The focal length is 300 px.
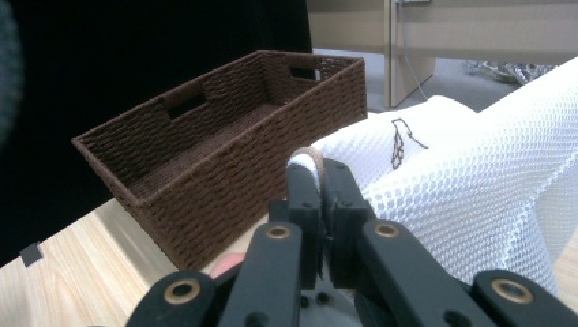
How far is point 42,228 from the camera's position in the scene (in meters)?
0.707

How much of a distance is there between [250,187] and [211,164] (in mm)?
64

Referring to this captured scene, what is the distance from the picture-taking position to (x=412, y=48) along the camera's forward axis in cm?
145.8

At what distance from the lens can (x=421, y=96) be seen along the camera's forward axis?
1688 mm

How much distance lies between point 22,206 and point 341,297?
810 millimetres

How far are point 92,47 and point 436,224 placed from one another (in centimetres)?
79.7

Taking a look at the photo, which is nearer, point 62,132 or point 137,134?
point 137,134

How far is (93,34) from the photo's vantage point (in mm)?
659

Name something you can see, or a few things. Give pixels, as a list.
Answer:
- mesh (465,184)

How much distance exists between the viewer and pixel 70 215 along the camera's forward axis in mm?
738

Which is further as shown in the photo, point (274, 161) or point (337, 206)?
point (274, 161)

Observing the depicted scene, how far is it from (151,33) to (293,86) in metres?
0.430

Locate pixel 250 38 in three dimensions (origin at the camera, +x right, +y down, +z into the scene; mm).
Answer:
(-128, -417, 990)

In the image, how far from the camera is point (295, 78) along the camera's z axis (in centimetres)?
57.7

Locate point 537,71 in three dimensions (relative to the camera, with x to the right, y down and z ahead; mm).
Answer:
(1262, -465, 1488)

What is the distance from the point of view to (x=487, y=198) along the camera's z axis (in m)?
0.134

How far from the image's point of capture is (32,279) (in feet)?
1.248

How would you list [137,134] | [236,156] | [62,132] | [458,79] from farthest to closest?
[458,79]
[62,132]
[137,134]
[236,156]
